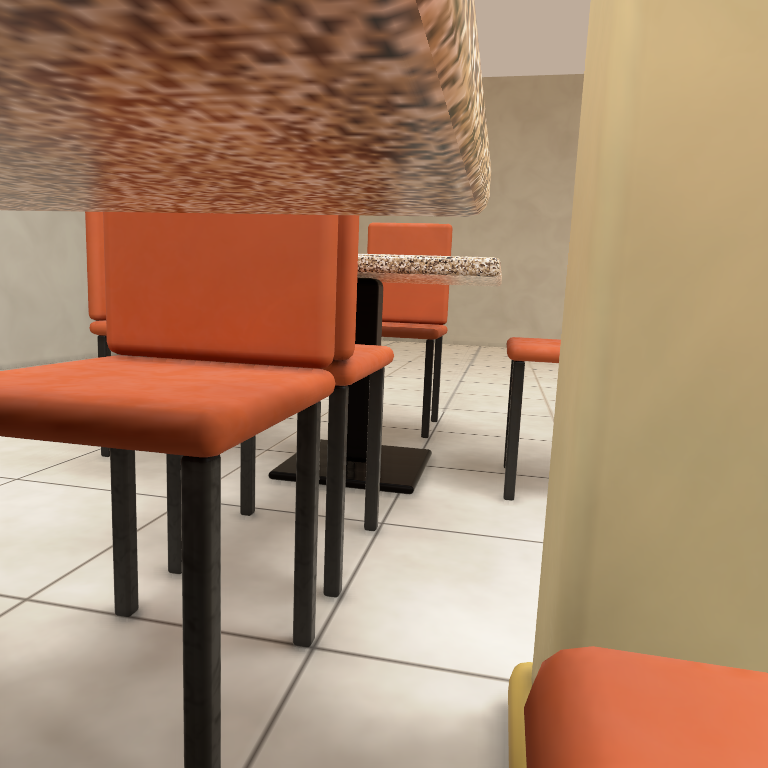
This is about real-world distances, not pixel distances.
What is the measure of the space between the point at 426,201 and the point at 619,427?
307 millimetres

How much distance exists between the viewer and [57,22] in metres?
0.145

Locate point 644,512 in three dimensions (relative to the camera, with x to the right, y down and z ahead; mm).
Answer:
(254, 125, 560)

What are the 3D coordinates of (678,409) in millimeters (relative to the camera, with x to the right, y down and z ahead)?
(277, 24, 541)

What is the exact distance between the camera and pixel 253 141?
0.826 feet

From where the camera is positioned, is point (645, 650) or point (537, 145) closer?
point (645, 650)

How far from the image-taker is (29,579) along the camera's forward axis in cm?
122.6

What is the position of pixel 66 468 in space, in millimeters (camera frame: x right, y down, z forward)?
(-1090, 290, 1975)

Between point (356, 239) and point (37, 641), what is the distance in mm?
918

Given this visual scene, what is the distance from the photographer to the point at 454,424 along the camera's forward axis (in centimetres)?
293.9

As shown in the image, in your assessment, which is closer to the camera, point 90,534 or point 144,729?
point 144,729

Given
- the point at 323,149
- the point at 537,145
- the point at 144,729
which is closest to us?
the point at 323,149

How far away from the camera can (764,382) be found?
523 mm

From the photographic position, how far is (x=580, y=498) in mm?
579

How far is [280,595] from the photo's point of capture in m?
1.204

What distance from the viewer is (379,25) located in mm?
140

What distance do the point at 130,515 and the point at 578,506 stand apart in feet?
2.755

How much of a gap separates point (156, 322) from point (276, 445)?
4.681 ft

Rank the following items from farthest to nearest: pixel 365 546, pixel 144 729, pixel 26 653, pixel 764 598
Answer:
pixel 365 546
pixel 26 653
pixel 144 729
pixel 764 598

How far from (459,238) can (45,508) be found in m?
7.158

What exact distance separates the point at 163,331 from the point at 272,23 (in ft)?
3.084

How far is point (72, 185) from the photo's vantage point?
383mm
